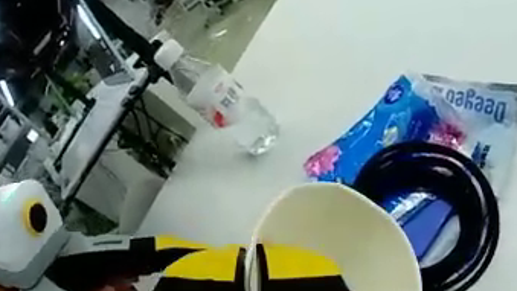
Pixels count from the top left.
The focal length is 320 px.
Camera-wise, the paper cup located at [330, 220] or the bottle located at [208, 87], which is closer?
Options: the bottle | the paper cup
the paper cup
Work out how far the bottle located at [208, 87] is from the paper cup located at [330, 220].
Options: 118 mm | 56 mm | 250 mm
250 mm
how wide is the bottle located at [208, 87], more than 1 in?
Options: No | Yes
Yes
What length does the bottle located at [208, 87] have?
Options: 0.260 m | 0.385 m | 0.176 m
0.176 m
